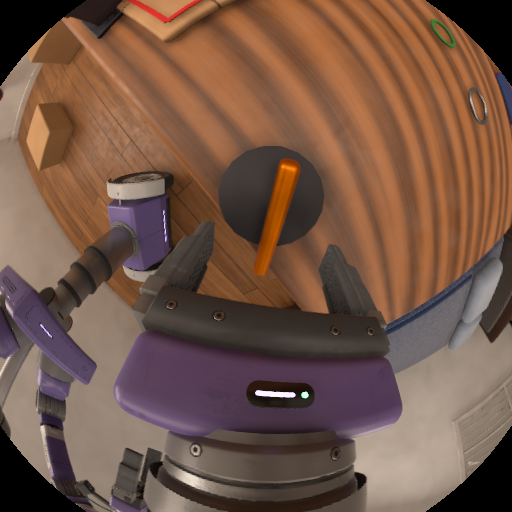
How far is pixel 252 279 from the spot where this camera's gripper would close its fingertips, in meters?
1.118

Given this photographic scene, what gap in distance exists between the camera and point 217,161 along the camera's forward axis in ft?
0.536

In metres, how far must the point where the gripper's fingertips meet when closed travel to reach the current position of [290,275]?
0.092

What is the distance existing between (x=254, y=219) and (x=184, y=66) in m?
0.182

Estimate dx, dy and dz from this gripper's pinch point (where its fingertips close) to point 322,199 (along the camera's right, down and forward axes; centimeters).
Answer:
(5.0, -4.5, 0.6)

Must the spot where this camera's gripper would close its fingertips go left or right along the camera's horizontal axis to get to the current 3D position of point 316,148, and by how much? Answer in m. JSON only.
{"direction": "right", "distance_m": 0.046}

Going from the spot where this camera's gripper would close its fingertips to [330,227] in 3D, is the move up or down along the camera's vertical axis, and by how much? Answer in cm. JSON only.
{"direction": "up", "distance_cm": 2.4}

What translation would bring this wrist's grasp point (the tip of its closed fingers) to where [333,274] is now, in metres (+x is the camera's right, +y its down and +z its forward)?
(0.045, 0.021, -0.027)

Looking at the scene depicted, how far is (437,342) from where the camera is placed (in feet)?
2.940

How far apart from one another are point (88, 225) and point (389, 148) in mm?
1854

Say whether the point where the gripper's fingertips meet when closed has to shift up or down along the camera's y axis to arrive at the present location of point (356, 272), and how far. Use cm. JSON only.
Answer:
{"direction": "down", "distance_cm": 1.9}

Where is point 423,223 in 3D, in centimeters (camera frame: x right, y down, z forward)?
(22.4, -4.3, 17.3)

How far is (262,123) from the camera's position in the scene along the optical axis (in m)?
0.141

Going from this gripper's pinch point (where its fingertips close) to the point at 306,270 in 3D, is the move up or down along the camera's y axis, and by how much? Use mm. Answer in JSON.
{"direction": "down", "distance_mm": 26}

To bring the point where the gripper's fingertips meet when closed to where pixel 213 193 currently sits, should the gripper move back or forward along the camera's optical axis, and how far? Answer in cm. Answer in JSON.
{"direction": "forward", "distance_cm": 3.0}

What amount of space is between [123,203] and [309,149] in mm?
823

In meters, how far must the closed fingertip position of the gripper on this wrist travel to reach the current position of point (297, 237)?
0.043

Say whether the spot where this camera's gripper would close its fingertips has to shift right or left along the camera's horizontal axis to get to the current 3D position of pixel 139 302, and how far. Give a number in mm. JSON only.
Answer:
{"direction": "left", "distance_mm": 63}

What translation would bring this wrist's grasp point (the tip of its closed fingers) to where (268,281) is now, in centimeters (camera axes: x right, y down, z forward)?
(7.4, 18.2, 110.4)

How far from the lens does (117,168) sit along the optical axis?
2.834ft
